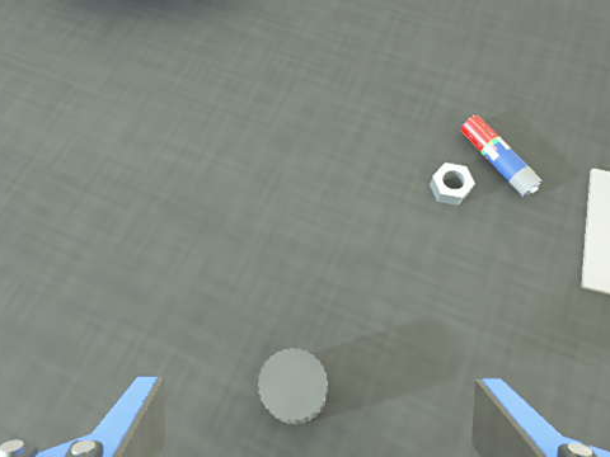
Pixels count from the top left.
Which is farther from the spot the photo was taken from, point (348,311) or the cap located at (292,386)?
point (348,311)

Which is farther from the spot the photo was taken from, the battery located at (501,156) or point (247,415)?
the battery located at (501,156)

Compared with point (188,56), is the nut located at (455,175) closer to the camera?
yes

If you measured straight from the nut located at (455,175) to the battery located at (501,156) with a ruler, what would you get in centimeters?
2.2 centimetres

